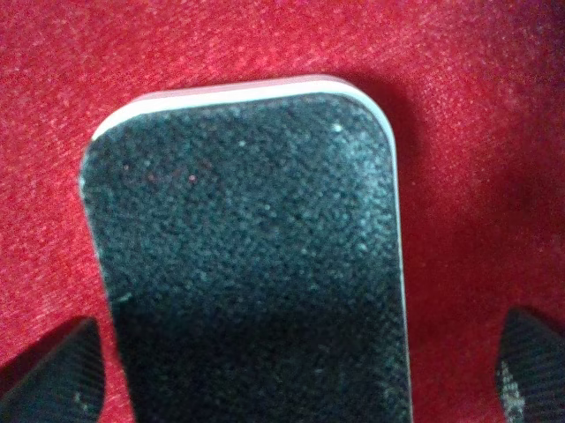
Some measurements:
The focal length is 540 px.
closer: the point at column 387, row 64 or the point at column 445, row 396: the point at column 387, row 64
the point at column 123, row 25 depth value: 0.11 m
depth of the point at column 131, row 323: 0.10 m
